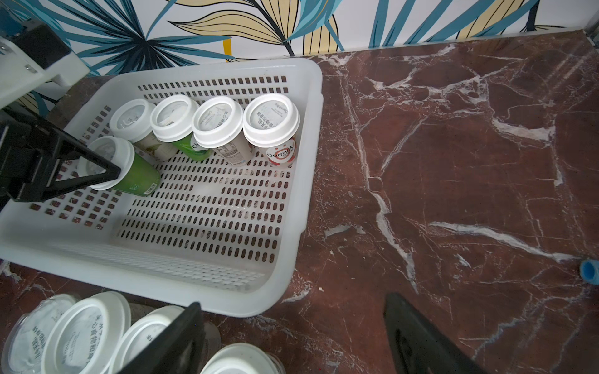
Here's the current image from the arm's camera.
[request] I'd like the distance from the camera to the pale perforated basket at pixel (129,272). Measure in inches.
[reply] 7.0in
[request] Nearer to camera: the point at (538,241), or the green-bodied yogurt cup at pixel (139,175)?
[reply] The point at (538,241)
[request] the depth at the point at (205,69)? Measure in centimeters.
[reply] 29.7cm
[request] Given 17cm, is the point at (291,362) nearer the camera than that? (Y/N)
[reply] N
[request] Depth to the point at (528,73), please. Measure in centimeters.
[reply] 31.4cm
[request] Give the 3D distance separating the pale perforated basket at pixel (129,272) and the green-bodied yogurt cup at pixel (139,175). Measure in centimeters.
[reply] 16.9cm
